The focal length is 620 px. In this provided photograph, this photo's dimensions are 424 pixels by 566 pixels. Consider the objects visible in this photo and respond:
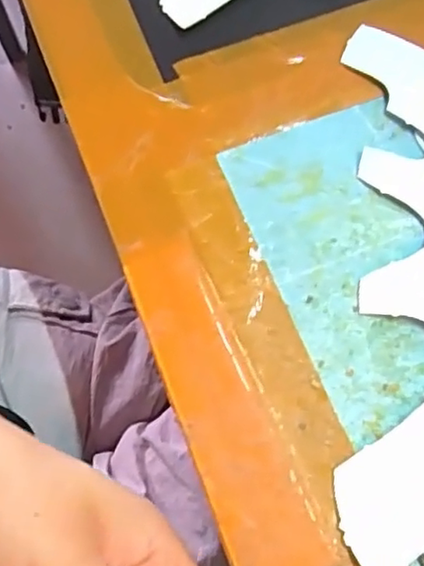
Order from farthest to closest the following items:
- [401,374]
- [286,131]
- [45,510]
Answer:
[286,131] → [401,374] → [45,510]

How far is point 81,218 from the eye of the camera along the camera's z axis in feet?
4.040

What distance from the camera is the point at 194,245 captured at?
0.254 m

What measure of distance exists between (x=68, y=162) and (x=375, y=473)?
3.517 feet

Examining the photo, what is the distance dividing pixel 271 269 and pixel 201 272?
1.10 inches

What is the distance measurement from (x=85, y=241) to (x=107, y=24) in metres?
0.968

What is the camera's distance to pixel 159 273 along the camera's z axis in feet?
0.819

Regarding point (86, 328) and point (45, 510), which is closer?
point (45, 510)

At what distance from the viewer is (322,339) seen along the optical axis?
237mm

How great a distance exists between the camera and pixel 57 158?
1.196m

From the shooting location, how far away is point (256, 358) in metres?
0.236

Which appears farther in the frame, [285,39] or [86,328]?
[86,328]

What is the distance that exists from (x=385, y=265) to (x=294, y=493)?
94 mm

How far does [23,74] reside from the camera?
46.63 inches

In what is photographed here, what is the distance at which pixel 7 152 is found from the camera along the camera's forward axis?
3.969ft

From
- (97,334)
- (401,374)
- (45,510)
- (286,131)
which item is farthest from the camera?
(97,334)

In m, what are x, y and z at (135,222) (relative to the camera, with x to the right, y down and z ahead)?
(-0.031, -0.025, 0.258)

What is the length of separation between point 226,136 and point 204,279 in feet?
0.225

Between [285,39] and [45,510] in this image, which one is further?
[285,39]

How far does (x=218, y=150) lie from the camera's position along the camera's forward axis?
27.2 cm

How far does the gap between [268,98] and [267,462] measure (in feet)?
0.524

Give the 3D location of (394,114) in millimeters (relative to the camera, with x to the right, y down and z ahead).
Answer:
(80, -74, 272)

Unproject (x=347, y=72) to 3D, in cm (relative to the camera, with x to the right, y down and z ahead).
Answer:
(6.2, -9.5, 28.3)
